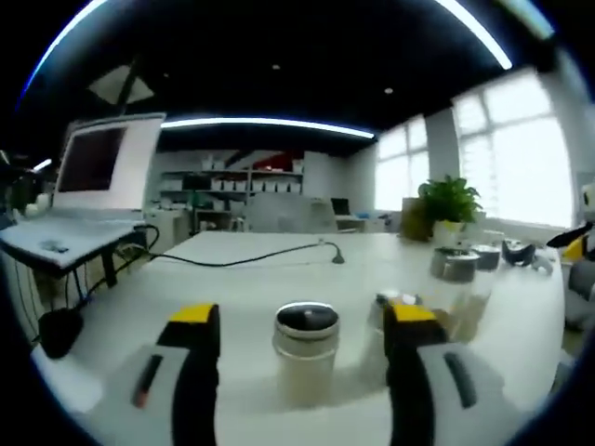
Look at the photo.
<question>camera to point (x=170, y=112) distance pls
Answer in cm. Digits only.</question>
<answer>266.5</answer>
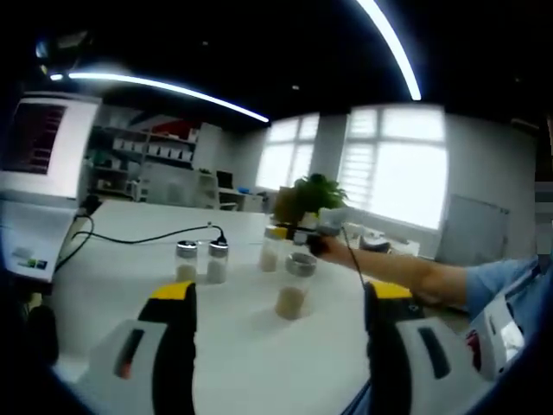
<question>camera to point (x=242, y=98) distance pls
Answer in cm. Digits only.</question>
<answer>354.8</answer>
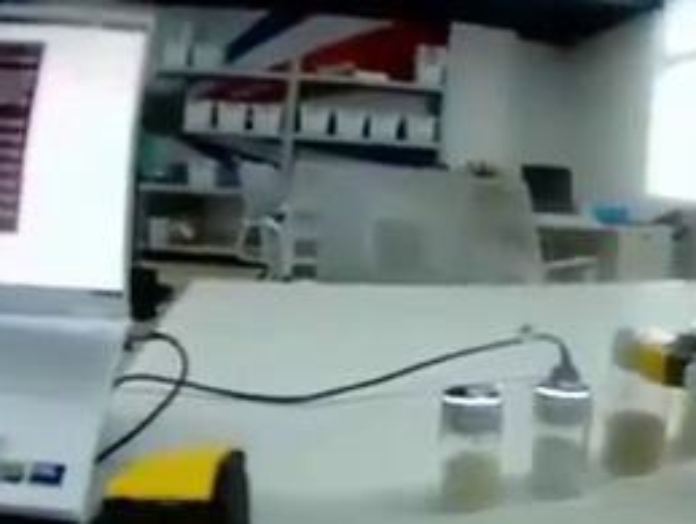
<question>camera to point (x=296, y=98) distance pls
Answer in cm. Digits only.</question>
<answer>502.6</answer>
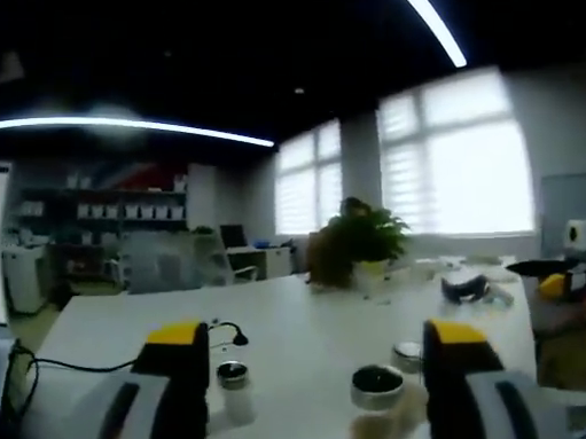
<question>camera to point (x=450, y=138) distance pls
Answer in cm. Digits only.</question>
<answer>201.3</answer>
